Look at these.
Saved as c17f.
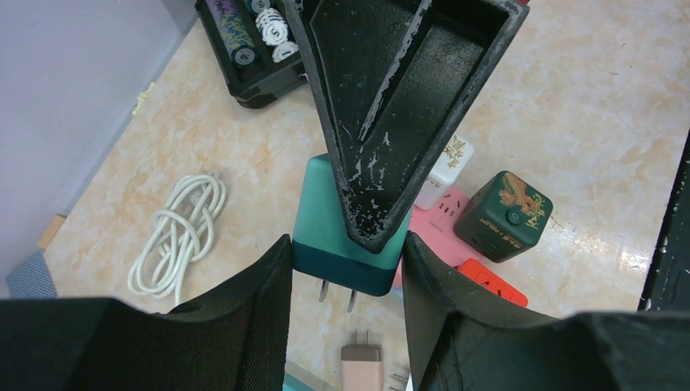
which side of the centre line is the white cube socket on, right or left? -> Right.
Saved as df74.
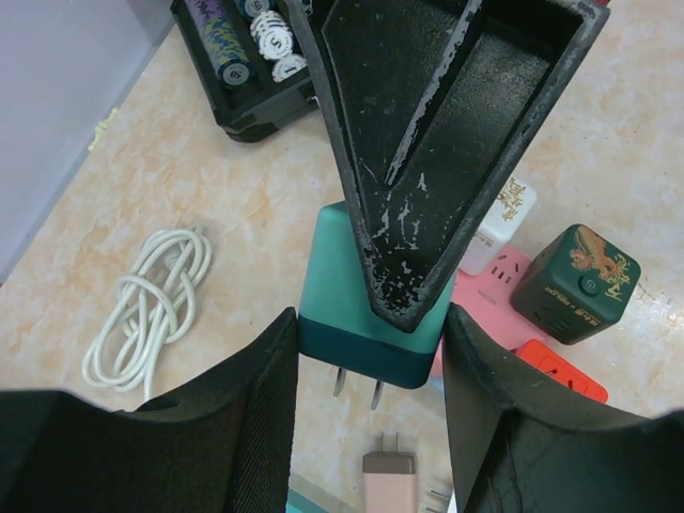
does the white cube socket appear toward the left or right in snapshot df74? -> Right.
